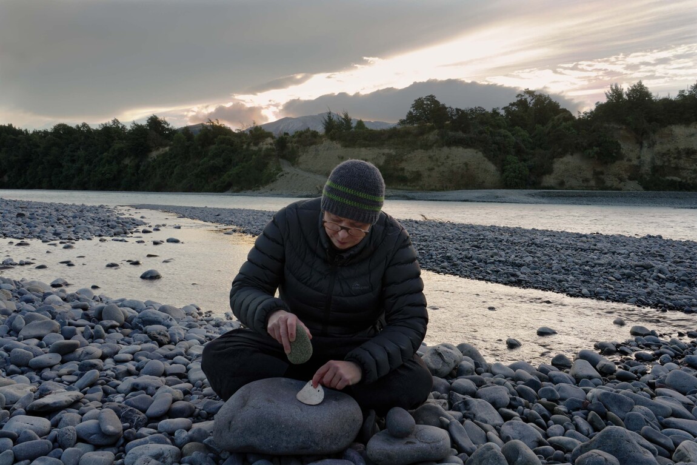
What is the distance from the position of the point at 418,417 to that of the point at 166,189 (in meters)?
64.2

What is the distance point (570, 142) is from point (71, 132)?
69863 mm

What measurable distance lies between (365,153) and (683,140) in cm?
2892

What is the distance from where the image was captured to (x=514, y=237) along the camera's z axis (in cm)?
1132

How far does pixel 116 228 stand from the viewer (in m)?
12.1

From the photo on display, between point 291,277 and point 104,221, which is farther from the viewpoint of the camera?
point 104,221

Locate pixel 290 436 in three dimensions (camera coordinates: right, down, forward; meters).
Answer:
(-0.26, 0.93, 2.23)

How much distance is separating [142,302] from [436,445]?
147 inches

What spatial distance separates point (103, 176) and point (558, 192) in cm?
5796

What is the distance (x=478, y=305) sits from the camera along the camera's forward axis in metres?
5.79

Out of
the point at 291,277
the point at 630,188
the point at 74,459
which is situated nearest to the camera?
the point at 74,459

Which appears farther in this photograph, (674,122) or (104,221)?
(674,122)

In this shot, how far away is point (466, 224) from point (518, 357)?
38.1 feet

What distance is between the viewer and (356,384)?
2525mm

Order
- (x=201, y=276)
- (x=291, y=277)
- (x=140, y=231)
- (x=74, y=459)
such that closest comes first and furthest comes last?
1. (x=74, y=459)
2. (x=291, y=277)
3. (x=201, y=276)
4. (x=140, y=231)

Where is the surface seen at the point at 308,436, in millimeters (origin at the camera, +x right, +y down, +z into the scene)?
(-185, 938, 2240)

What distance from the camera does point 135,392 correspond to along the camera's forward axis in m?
2.88

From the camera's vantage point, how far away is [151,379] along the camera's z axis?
9.93 ft

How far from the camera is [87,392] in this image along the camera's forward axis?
291 cm

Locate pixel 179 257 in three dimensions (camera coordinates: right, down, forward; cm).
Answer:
(-299, 44, 864)

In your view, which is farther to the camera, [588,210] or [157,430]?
[588,210]

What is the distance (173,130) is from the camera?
7050 cm

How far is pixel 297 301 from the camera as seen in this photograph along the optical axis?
2785 mm
